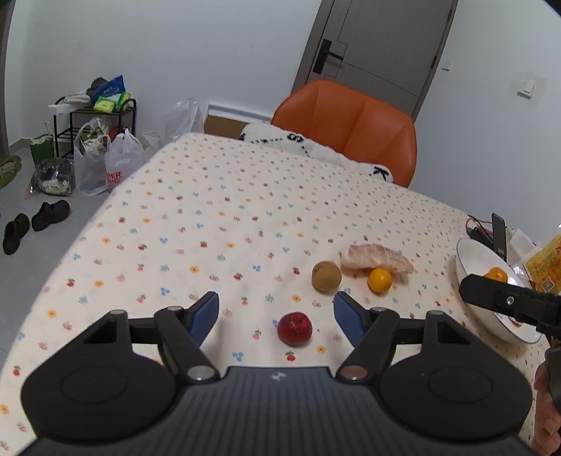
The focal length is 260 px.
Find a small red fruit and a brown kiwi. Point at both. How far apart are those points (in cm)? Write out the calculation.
Small red fruit: pixel (295, 329), depth ≈ 17.3 cm
Brown kiwi: pixel (326, 276), depth ≈ 22.2 cm
Difference in the image plane ≈ 4.2 cm
Depth difference = 22.2 - 17.3 = 4.9 cm
Straight-line distance = sqrt(difference in the image plane^2 + depth difference^2) = sqrt(4.2^2 + 4.9^2) = 6.5 cm
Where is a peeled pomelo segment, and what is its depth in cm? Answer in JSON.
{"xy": [377, 262], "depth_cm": 25.4}
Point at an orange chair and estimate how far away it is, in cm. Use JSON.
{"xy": [347, 123], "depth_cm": 79.2}
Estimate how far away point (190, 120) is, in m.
1.333
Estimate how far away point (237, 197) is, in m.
0.316
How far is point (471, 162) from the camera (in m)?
1.045
